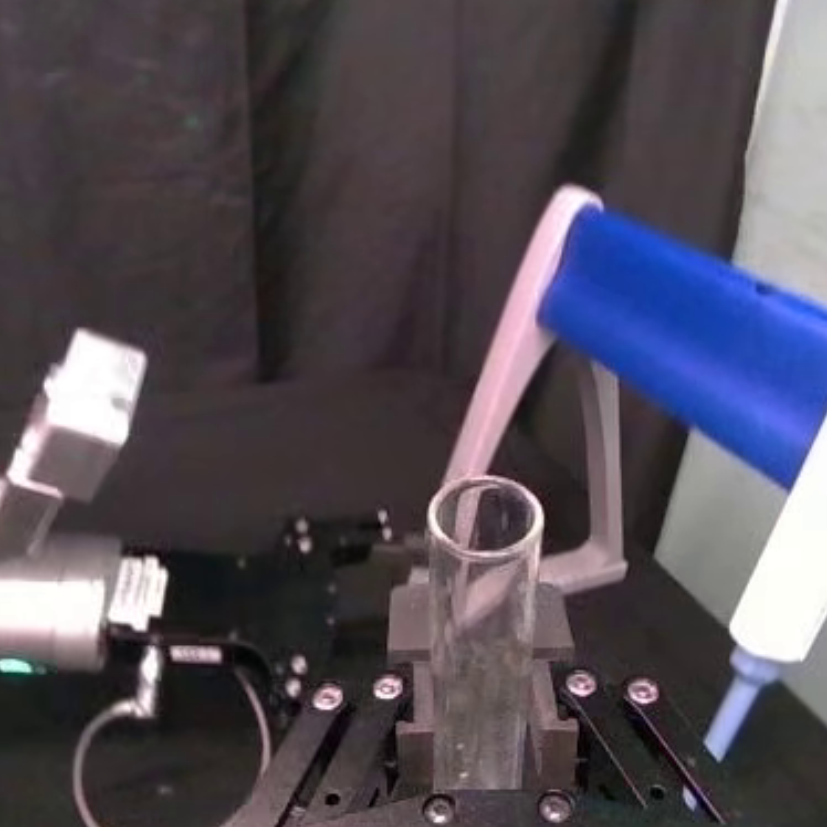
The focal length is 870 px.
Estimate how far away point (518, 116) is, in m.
0.801
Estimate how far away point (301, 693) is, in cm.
35.7
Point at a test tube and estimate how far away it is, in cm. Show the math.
Position in the image: (483, 516)
Endpoints: (432, 632), (531, 632)
Apparent span = 531 - 432 = 99 px
Actual span ≈ 1.6 cm
Distance from the camera = focal length · actual span / apparent span = 870 · 1.6 / 99 = 14.1 cm
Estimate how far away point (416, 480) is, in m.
0.697
